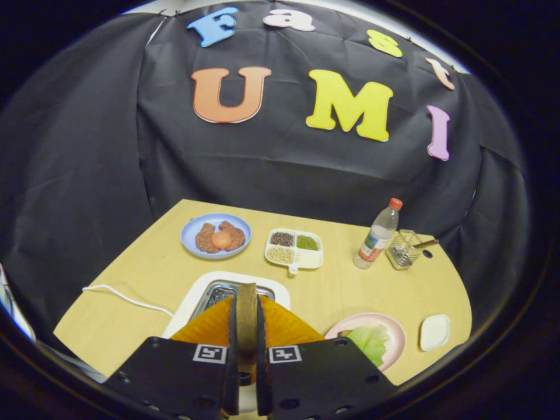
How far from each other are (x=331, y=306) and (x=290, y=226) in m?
0.352

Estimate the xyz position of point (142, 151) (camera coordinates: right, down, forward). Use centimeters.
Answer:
(-62.2, -31.9, 65.8)

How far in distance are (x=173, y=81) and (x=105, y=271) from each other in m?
0.858

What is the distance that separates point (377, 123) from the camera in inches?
25.15

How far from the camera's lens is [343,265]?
494mm

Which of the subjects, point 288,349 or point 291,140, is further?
point 291,140

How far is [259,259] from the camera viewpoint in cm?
47.0

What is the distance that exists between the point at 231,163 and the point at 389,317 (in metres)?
0.811

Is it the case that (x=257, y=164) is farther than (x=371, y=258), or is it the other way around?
(x=257, y=164)

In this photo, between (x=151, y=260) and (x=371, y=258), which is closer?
(x=151, y=260)

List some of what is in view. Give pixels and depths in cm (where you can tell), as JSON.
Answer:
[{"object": "small white rounded-square dish", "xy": [435, 332]}, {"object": "green leafy greens", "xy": [370, 341]}, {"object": "red cap", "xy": [395, 204], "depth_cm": 40.2}, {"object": "small clear holder", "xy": [404, 249]}, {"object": "round pink plate", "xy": [395, 335]}, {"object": "white four-compartment dish", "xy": [294, 251], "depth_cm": 49.8}]

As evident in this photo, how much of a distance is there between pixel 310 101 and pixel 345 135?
20.5 centimetres

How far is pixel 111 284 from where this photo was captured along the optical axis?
0.262 m

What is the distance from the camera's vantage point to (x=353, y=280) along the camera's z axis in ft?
1.446

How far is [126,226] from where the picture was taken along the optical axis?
0.641m

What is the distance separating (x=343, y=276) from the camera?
17.71 inches

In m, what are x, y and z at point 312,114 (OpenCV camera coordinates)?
(0.143, -0.430, 0.642)

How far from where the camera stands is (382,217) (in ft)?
1.405
